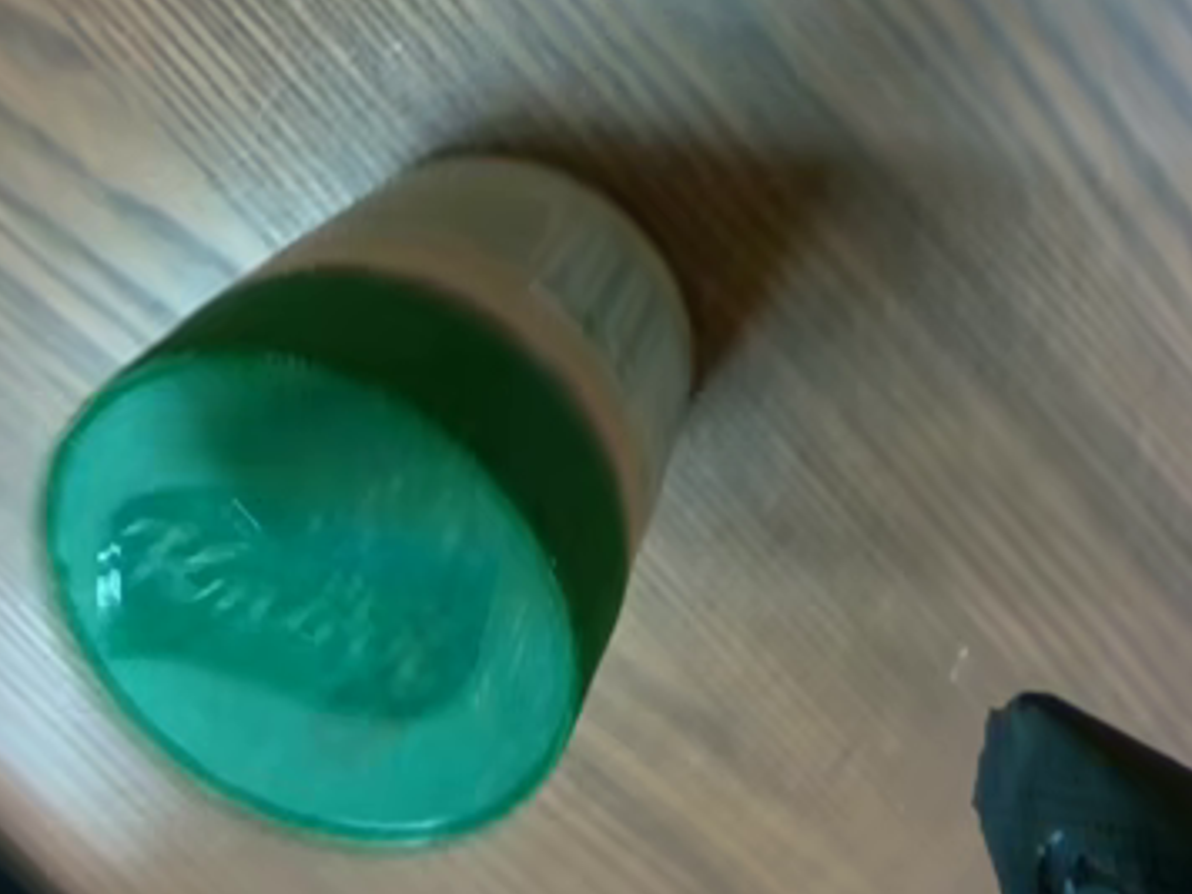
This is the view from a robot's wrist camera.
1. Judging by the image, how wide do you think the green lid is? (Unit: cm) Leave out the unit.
6
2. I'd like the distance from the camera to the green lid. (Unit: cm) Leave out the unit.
11
